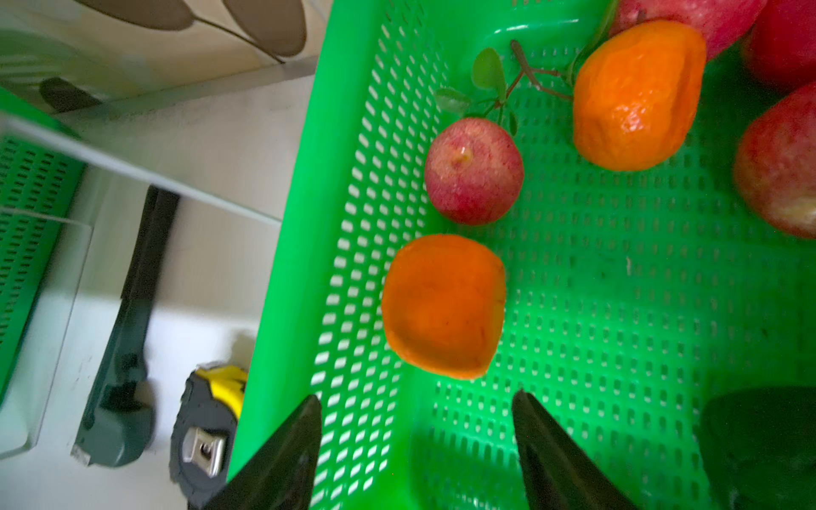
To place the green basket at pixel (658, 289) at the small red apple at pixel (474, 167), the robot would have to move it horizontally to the left in the image.
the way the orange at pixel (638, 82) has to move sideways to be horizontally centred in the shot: left.
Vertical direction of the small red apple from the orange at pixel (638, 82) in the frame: down
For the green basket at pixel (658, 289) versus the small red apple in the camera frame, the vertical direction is down.
